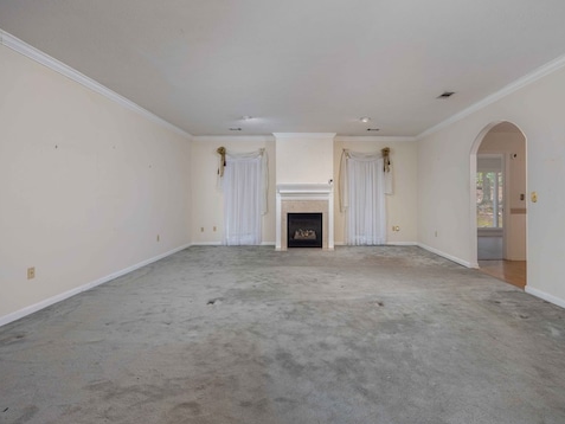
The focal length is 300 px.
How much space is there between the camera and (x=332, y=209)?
20.1ft

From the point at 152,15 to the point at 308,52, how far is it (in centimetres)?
125

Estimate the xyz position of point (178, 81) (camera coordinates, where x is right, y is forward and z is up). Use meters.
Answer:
(-1.15, 3.44, 1.49)

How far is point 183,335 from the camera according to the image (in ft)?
8.02

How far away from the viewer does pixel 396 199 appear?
6.51m

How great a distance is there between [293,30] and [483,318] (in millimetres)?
2911

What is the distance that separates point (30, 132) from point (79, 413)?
98.4 inches

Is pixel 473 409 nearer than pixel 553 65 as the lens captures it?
Yes

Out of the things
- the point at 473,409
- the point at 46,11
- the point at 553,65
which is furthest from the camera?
the point at 553,65

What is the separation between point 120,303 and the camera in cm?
320

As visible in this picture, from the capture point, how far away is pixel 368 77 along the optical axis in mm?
3140

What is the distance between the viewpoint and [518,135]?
4.89 metres

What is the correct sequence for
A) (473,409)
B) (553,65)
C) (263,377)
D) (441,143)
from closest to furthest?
(473,409) < (263,377) < (553,65) < (441,143)

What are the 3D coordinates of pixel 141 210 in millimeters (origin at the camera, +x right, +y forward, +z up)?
(-2096, 4775, 47)

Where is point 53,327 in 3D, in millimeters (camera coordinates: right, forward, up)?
(-1829, 2676, -924)

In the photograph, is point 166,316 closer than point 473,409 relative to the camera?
No

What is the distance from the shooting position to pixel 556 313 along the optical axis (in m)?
2.59

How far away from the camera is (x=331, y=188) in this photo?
613 cm

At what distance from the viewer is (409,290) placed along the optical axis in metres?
3.35

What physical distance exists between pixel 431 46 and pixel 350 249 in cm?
427

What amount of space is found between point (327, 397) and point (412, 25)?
2564mm

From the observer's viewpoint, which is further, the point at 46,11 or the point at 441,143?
the point at 441,143

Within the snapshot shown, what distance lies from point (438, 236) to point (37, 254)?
226 inches
